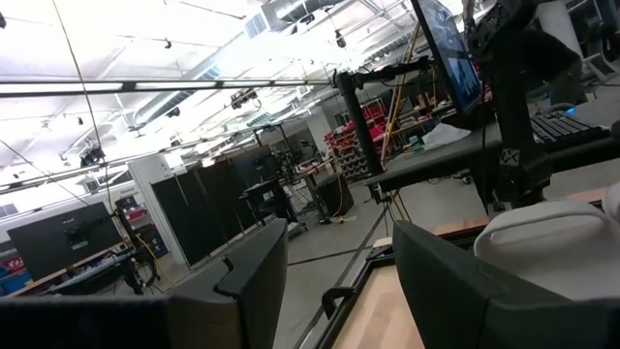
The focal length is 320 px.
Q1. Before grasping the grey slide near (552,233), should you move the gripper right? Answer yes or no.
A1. Yes

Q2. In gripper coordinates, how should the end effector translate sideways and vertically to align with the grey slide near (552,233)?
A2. 0.178 metres to the right / 0.069 metres down

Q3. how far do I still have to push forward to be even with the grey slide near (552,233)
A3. 0.119 metres

